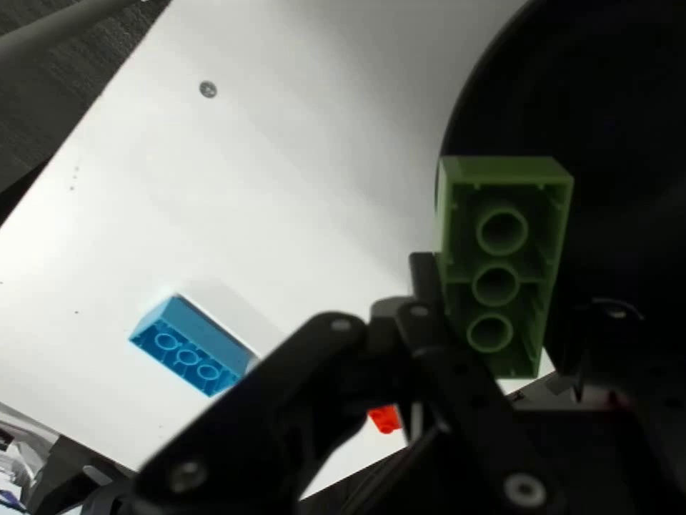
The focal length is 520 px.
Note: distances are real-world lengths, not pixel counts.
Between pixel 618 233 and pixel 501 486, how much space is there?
0.698 feet

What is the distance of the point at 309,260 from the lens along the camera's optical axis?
0.302 meters

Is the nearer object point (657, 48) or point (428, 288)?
point (428, 288)

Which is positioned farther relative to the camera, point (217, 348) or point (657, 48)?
point (217, 348)

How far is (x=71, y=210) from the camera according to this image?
30.6cm

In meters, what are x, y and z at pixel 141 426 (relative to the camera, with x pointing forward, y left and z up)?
(0.409, 0.150, -0.127)

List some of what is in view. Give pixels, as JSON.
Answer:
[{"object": "green brick", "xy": [501, 174]}]

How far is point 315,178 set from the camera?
27.3cm

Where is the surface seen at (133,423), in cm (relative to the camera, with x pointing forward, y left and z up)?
(40.8, 15.6, -12.5)

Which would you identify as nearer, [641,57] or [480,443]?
[480,443]

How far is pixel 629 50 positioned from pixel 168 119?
21.2 centimetres

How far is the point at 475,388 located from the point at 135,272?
276 millimetres

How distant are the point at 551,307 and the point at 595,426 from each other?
6.6 cm

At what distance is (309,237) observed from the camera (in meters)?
0.294

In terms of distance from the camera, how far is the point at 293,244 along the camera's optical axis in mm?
298

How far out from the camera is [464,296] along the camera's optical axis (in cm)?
14.6

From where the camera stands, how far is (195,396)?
380 mm

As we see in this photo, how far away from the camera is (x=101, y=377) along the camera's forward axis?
0.381 meters
